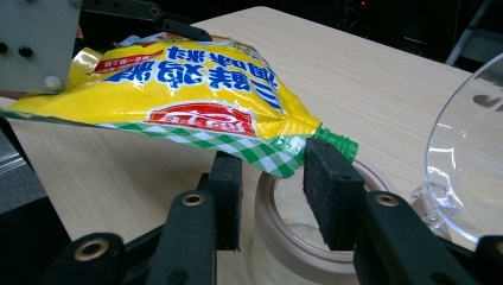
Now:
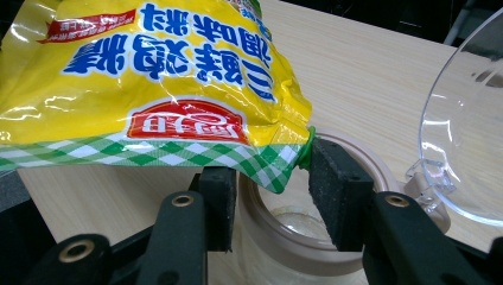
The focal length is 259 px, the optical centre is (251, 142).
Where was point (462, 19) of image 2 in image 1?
[465, 39]
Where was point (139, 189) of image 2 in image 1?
[151, 193]
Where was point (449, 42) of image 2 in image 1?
[451, 61]
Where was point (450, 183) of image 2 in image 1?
[453, 206]
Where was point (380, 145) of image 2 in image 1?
[384, 162]
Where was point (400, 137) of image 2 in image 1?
[403, 155]
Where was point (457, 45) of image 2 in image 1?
[460, 64]
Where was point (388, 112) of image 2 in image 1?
[392, 129]
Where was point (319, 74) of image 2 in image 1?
[327, 89]
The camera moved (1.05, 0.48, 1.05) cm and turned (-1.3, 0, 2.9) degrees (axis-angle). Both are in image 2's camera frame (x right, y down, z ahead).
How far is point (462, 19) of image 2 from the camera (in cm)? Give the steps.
Match in image 1: (465, 39)
Lens distortion: small
With the camera's turn undone = (465, 39) rotated by (1.3, 0, -2.9) degrees = (461, 21)
Disparity in y = 21 - 19 = 2 px, too small to triangulate
Depth by eye ~ 131.9 cm
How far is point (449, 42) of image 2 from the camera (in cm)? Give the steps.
Match in image 1: (451, 61)
Lens distortion: small
With the camera's turn undone = (451, 61) rotated by (1.3, 0, -2.9) degrees = (448, 44)
Disparity in y = 44 - 42 = 2 px, too small to triangulate
Depth by eye ~ 139.3 cm
